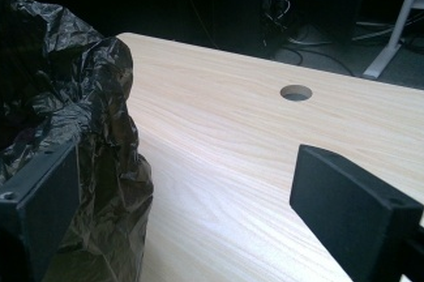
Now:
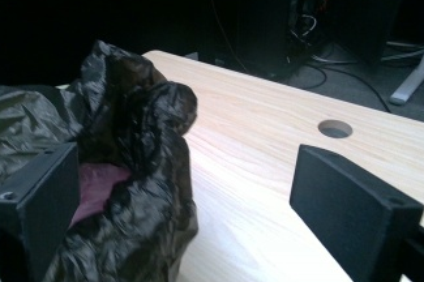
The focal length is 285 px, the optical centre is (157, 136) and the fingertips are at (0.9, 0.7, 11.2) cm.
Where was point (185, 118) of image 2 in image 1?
[123, 69]
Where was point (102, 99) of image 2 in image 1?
[49, 50]
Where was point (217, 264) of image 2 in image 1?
[178, 222]
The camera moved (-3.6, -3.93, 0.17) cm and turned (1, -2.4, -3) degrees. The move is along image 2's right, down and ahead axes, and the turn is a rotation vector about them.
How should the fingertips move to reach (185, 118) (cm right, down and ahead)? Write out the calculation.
In image 1: (123, 69)
Lens distortion: small
Without the rotation = (123, 69) rotated by (-1, 2.4, 3) degrees = (139, 73)
Disparity in x = 139 - 185 = -46 px
Pixels from centre = 139 - 157 = -18 px
Depth = (focal length * move right - pixels from centre * move ahead) / disparity = (285 * (-3.6) - (-18) * 0.17) / (-46) = (-1026 - (-3.06)) / (-46) = -1022.94 / (-46) = 22.2 cm
Right of the camera = (x - centre x) * depth / focal length = (185 - 157) * 22.2 / 285 = 2.2 cm
Down from the camera = (y - centre y) * depth / focal length = (118 - 136) * 22.2 / 285 = -1.4 cm
From the fingertips = (right, down, depth) - fingertips = (2.2, -1.4, 22.2) - (0.9, 0.7, 11.2) = (1.3, -2.1, 11.0) cm
Between the fingers? no
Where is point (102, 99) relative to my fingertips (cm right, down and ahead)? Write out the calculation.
In image 1: (49, 50)
Lens distortion: small
Without the rotation = (49, 50) rotated by (-1, 2.4, 3) degrees = (67, 51)
Disparity in y = 51 - 99 = -48 px
Pixels from centre = 51 - 136 = -85 px
Depth = (focal length * move down - pixels from centre * move ahead) / disparity = (285 * (-3.93) - (-85) * 0.17) / (-48) = (-1120.05 - (-14.45)) / (-48) = -1105.6 / (-48) = 23.0 cm
Right of the camera = (x - centre x) * depth / focal length = (102 - 157) * 23.0 / 285 = -4.4 cm
Down from the camera = (y - centre y) * depth / focal length = (99 - 136) * 23.0 / 285 = -3.0 cm
From the fingertips = (right, down, depth) - fingertips = (-4.4, -3.0, 23.0) - (0.9, 0.7, 11.2) = (-5.3, -3.7, 11.8) cm
Between the fingers? no
